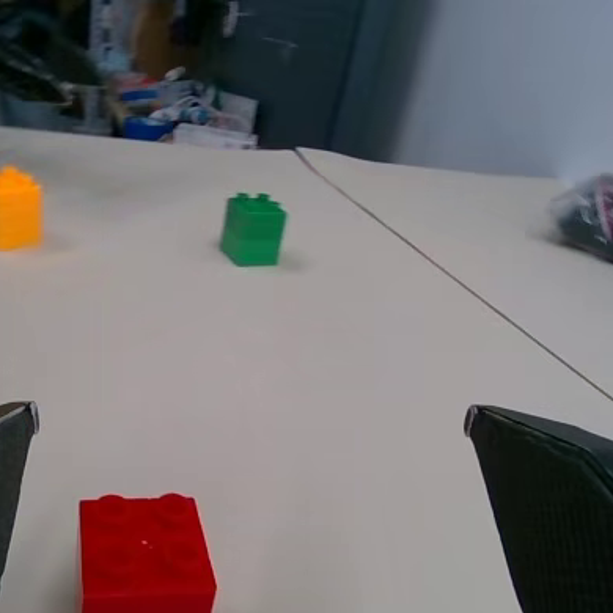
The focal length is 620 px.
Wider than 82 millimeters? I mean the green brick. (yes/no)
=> No
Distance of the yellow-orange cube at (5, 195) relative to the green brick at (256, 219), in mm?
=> ~152 millimeters
